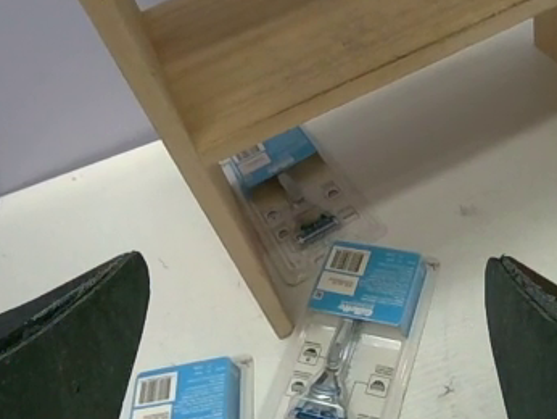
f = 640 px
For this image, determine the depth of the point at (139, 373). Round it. That's 22 in.
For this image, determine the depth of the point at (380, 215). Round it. That's 23 in.
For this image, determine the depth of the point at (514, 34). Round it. That's 27 in.
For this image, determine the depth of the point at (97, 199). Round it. That's 29 in.
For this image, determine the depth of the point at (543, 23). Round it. That's 25 in.
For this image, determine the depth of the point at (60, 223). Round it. That's 28 in.
